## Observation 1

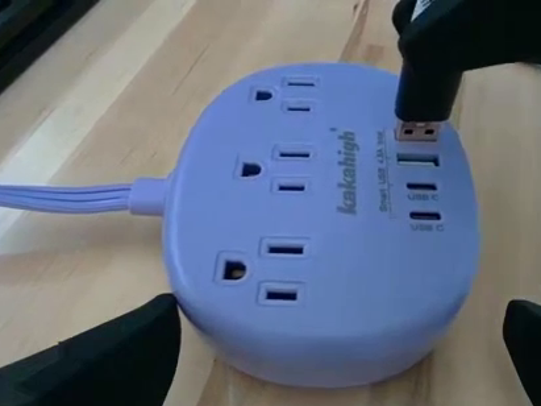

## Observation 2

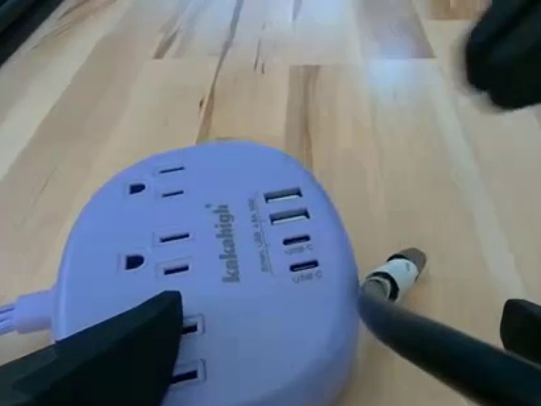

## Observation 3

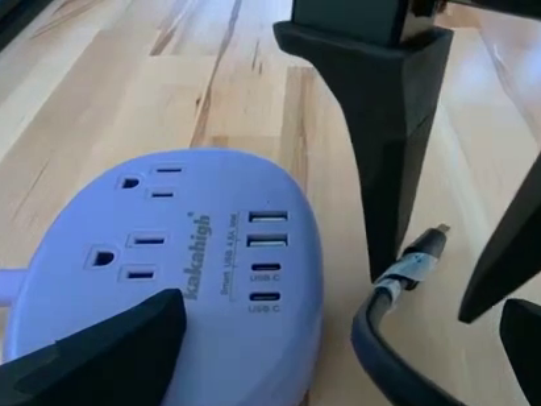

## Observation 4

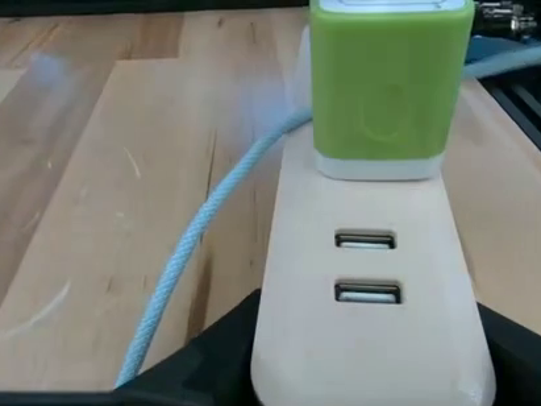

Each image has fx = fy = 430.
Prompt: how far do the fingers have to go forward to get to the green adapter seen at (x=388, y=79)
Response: Around 0.008 meters forward.

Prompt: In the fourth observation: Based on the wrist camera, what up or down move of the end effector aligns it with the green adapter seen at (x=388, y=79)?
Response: About 0.057 meters up.

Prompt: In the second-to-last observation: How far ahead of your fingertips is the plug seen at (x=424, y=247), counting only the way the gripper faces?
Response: Around 0.046 meters forward.

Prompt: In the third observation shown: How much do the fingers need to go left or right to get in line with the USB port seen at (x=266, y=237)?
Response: It's 0.024 meters left.

